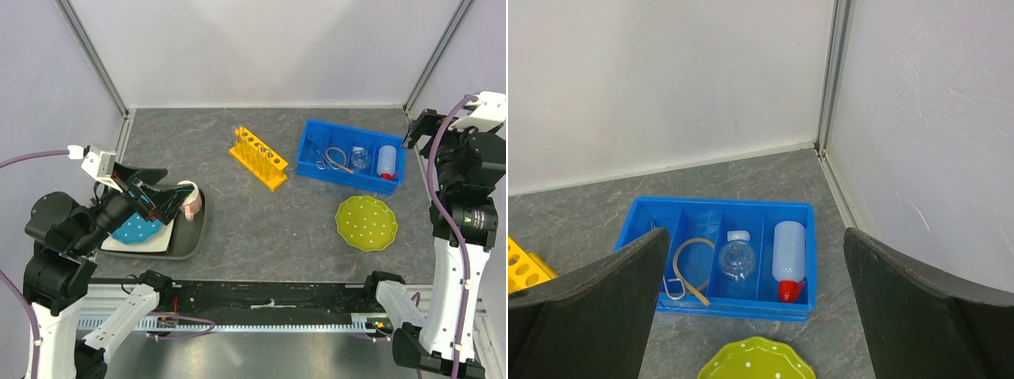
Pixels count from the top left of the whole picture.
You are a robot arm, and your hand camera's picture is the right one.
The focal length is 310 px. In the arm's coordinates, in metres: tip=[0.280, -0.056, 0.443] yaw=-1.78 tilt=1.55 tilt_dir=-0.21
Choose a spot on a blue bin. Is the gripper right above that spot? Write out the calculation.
Blue bin: at (721, 204)
Spot straight below the gripper: (774, 377)
Gap right in the image ≈ -0.088 m
Gap up in the image ≈ 0.275 m
Image right, in the arm's axes = (cos(yaw), sin(yaw)) = (cos(-1.78), sin(-1.78)) = (-0.208, -0.978)
Image up, in the arm's axes = (-sin(yaw), cos(yaw)) = (0.978, -0.208)
Move = gap right × image right + gap up × image up = -0.088 × (-0.208, -0.978) + 0.275 × (0.978, -0.208) = (0.287, 0.029) m
Goal = tip + move = (0.280, -0.056) + (0.287, 0.029) = (0.567, -0.027) m
Distance to move = √(0.287² + 0.029²) = 0.288 m
Lined up (within 0.02 m)? 0.288 ≥ 0.02, so no
